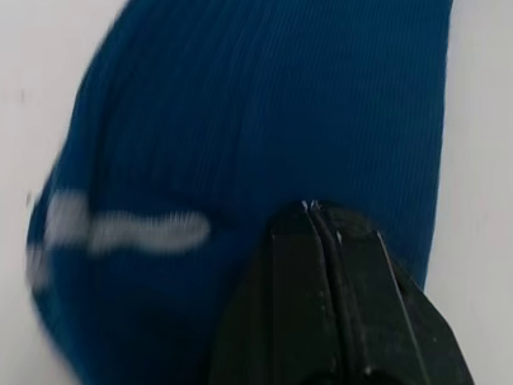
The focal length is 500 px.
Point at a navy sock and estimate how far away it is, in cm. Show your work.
Pixel: (269, 73)
Edge pixels: (72, 116), (436, 185)
Size in the image = √((436 - 72)² + (185 - 116)²) = 370 px
Actual size ≈ 7.7 cm
Depth = focal length × actual size / size in the image = 500 × 7.7 / 370 = 10.4 cm
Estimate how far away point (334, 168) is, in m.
0.103
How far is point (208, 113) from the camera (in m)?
0.101
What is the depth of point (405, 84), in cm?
11.3
